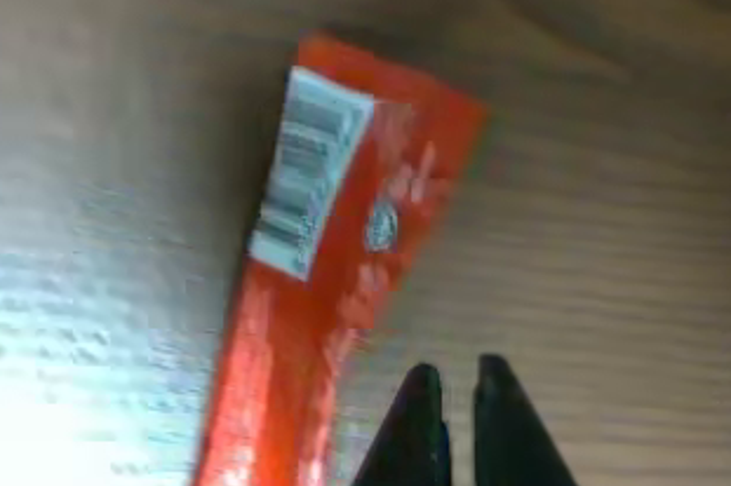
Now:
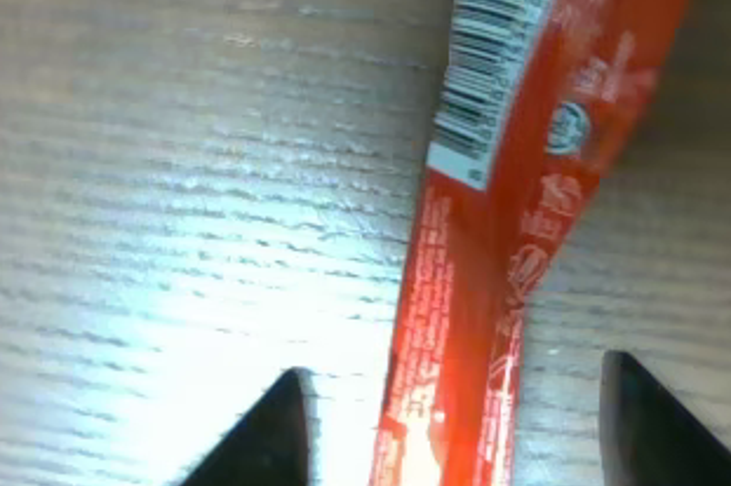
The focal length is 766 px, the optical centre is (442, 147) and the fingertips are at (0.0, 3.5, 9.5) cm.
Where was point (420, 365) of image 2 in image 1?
[233, 449]
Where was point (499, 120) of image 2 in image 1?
[321, 218]
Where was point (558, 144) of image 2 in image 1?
[373, 239]
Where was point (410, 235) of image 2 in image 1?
[223, 323]
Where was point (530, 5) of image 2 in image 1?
[352, 118]
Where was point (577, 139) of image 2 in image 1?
[389, 235]
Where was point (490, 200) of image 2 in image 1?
[310, 289]
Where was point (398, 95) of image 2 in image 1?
[216, 189]
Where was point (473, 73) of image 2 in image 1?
[301, 176]
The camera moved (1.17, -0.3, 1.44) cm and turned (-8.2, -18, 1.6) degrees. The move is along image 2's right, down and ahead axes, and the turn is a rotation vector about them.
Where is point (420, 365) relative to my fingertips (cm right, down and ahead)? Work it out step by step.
Match in image 1: (233, 449)
Lens distortion: small
Without the rotation = (233, 449) rotated by (8.2, 18, -1.6) degrees = (489, 322)
Disparity in x = 489 - 420 = 69 px
Pixels from centre = 489 - 442 = 47 px
Depth = (focal length × move right - pixels from centre × move ahead) / disparity = (766 × 1.17 - 47 × 1.44) / 69 = (896.22 - 67.68) / 69 = 828.54 / 69 = 12.0 cm
Right of the camera = (x - centre x) × depth / focal length = (420 - 442) × 12.0 / 766 = -0.3 cm
Down from the camera = (y - centre y) × depth / focal length = (365 - 147) × 12.0 / 766 = 3.4 cm
Offset = (right, down, depth) - fingertips = (-0.3, 3.4, 12.0) - (0.0, 3.5, 9.5) = (-0.3, -0.1, 2.5) cm
Between the fingers? no
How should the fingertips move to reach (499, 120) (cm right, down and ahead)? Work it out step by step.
Match in image 1: (321, 218)
Lens distortion: small
Without the rotation = (321, 218) rotated by (8.2, 18, -1.6) degrees = (565, 107)
Disparity in x = 565 - 499 = 66 px
Pixels from centre = 565 - 442 = 123 px
Depth = (focal length × move right - pixels from centre × move ahead) / disparity = (766 × 1.17 - 123 × 1.44) / 66 = (896.22 - 177.12) / 66 = 719.1 / 66 = 10.9 cm
Right of the camera = (x - centre x) × depth / focal length = (499 - 442) × 10.9 / 766 = 0.8 cm
Down from the camera = (y - centre y) × depth / focal length = (120 - 147) × 10.9 / 766 = -0.4 cm
Offset = (right, down, depth) - fingertips = (0.8, -0.4, 10.9) - (0.0, 3.5, 9.5) = (0.8, -3.9, 1.4) cm
Between the fingers? no
